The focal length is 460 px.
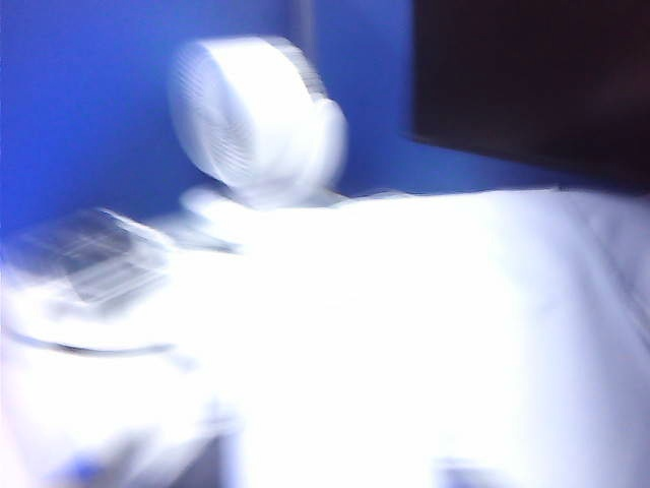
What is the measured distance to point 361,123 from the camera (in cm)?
79.8

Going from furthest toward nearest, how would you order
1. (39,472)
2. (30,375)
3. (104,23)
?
(104,23)
(30,375)
(39,472)

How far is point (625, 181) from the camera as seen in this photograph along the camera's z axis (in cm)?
43.4

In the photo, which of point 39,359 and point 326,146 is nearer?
point 39,359

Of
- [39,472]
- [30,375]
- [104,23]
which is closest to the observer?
[39,472]

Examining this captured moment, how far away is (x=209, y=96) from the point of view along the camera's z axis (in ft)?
2.155

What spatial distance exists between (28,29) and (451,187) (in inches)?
23.32

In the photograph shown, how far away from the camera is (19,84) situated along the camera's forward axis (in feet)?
1.788

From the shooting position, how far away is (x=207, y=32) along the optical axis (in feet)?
2.336

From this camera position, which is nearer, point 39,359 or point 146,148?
point 39,359

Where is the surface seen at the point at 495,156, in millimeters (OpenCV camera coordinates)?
(183, -96, 517)

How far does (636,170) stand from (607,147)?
3.2 cm

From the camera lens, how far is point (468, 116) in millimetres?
520

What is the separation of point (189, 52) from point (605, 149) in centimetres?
57.7

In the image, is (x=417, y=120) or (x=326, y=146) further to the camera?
(x=326, y=146)

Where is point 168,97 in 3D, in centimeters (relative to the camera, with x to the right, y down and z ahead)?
(-24.5, -21.8, 69.7)

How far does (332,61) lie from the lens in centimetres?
79.2

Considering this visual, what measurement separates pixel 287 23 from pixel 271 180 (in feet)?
1.024

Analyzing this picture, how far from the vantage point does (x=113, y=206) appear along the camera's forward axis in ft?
2.258

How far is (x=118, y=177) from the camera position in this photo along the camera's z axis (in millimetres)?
680

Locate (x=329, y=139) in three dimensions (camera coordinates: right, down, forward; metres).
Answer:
(-0.002, -0.158, 0.710)

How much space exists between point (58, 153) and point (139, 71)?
0.159 meters

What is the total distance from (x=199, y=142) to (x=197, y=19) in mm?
182
